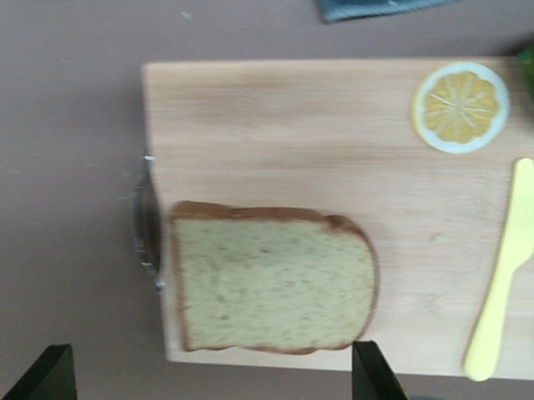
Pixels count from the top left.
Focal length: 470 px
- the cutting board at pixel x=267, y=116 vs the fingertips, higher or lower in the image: Higher.
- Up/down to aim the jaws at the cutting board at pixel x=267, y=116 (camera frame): Up.
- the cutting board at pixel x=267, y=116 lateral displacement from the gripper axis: 2.7 cm right.
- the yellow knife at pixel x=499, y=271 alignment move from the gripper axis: 19.2 cm right; 2.6 cm down.
